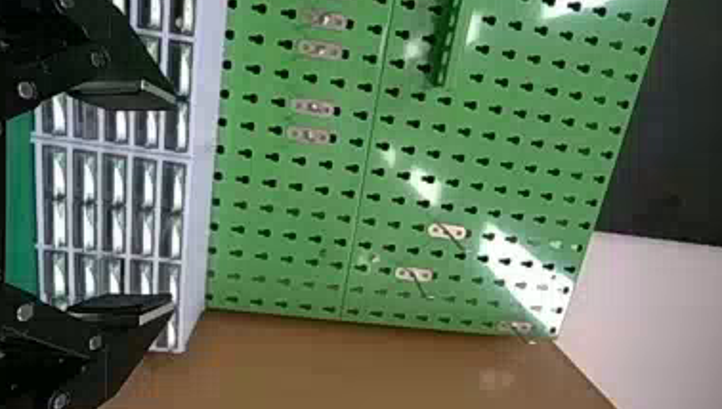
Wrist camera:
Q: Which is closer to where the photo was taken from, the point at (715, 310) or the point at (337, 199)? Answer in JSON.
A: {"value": "point at (337, 199)"}
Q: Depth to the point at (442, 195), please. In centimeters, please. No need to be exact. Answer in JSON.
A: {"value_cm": 62}
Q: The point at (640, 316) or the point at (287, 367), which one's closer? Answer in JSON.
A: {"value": "point at (287, 367)"}
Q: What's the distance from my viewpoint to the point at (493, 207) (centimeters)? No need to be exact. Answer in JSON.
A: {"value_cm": 64}
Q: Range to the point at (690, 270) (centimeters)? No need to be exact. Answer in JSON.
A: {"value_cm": 107}
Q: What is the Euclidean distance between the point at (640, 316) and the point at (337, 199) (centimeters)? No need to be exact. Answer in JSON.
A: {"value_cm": 97}
